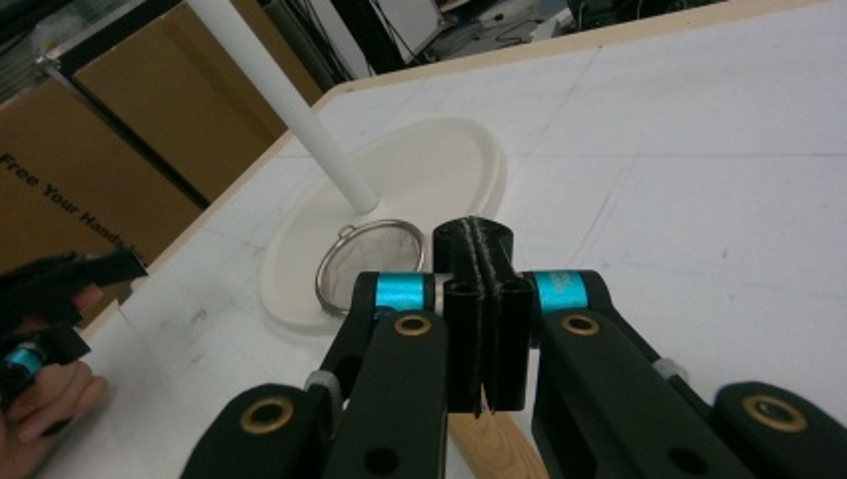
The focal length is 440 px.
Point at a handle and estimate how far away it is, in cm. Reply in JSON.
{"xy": [490, 450], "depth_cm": 14.8}
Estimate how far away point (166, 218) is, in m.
1.836
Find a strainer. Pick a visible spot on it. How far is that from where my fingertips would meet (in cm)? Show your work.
Where the fingertips would meet: pixel (457, 264), depth ≈ 11.2 cm
Strainer: pixel (364, 256), depth ≈ 27.2 cm
Forward = object depth - fingertip depth = 27.2 - 11.2 = 16.0 cm
Right of the fingertips ≈ -4.6 cm
Down from the fingertips ≈ 0.4 cm
Total distance = √(forward² + right² + down²) = √(16.0² + (-4.6)² + 0.4²) = 16.7 cm
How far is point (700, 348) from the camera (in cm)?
15.6
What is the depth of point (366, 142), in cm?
44.7
